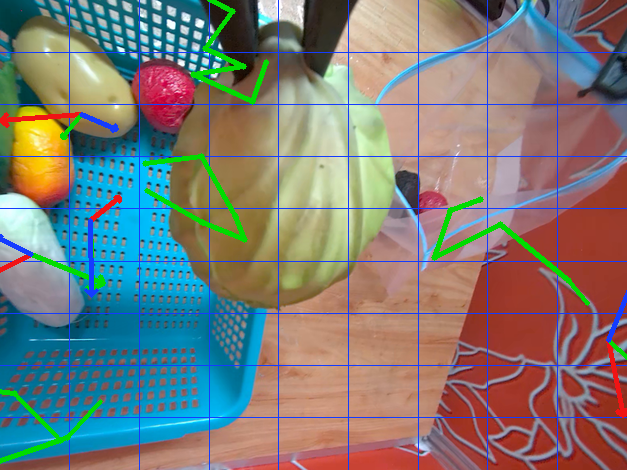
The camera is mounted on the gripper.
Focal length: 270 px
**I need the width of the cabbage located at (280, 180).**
7.7 centimetres

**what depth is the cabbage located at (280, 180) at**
7.6 centimetres

